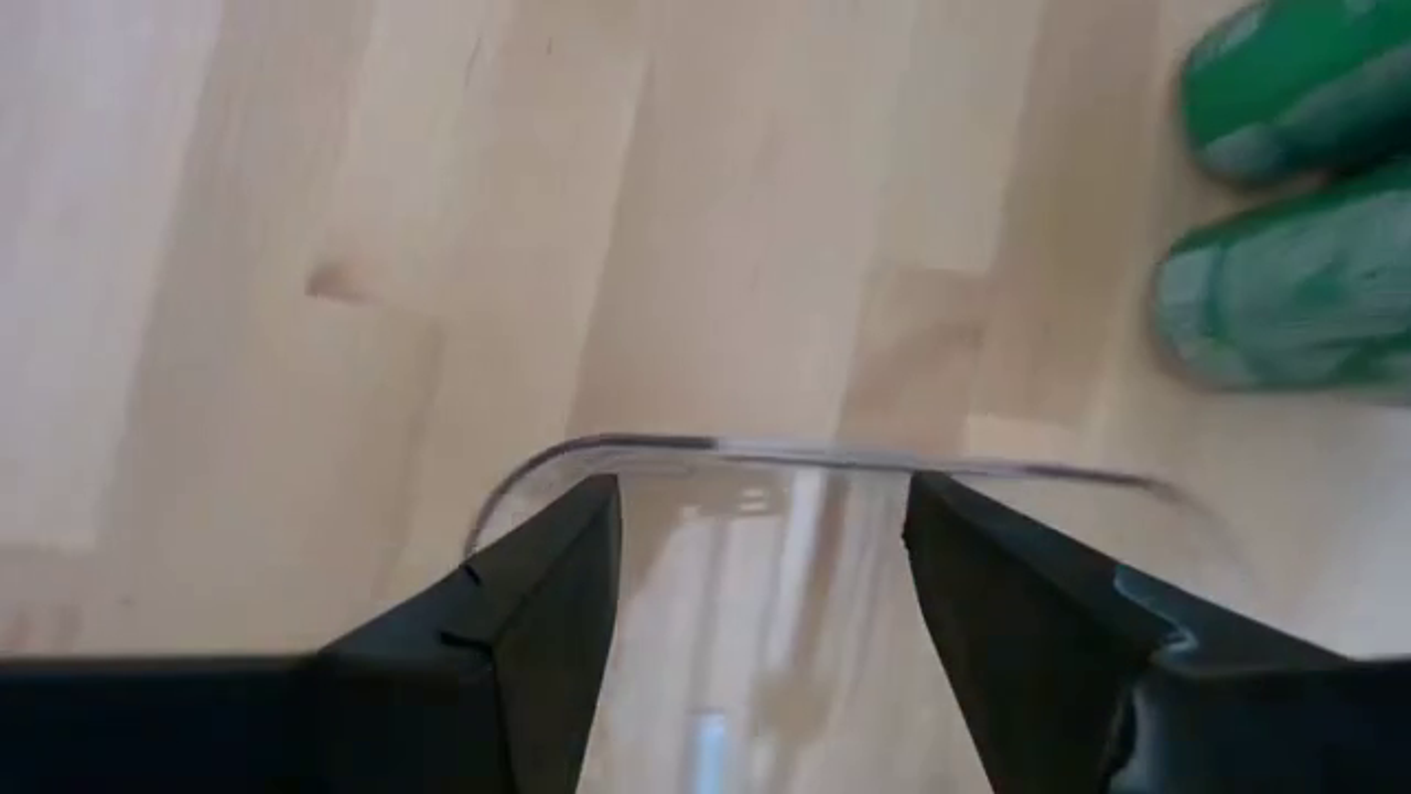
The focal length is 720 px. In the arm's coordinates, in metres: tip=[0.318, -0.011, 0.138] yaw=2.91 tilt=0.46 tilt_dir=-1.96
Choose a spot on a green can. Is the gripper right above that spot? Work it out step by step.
Green can: at (1282, 296)
Spot straight below the gripper: (692, 487)
Gap right in the image ≈ 0.176 m
Gap up in the image ≈ 0.060 m
Image right, in the arm's axes = (cos(yaw), sin(yaw)) = (cos(2.91), sin(2.91)) = (-0.973, 0.230)
Image up, in the arm's axes = (-sin(yaw), cos(yaw)) = (-0.230, -0.973)
Move = gap right × image right + gap up × image up = 0.176 × (-0.973, 0.230) + 0.060 × (-0.230, -0.973) = (-0.185, -0.018) m
New position = tip + move = (0.318, -0.011) + (-0.185, -0.018) = (0.133, -0.029) m
Distance to move = √((-0.185)² + (-0.018)²) = 0.186 m
Lined up (within 0.02 m)? 0.186 ≥ 0.02, so no
